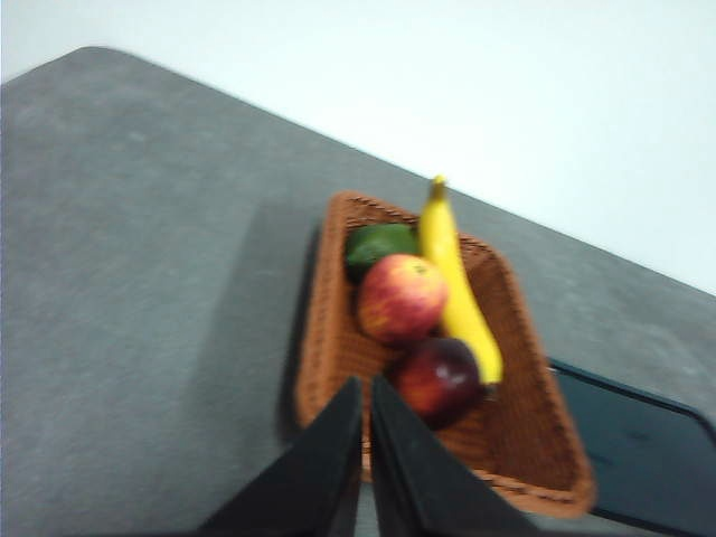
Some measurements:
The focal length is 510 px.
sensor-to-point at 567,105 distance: 718mm
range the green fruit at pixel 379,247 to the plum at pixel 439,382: 146mm
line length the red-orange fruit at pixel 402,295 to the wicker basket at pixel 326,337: 85mm
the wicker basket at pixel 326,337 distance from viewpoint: 316mm
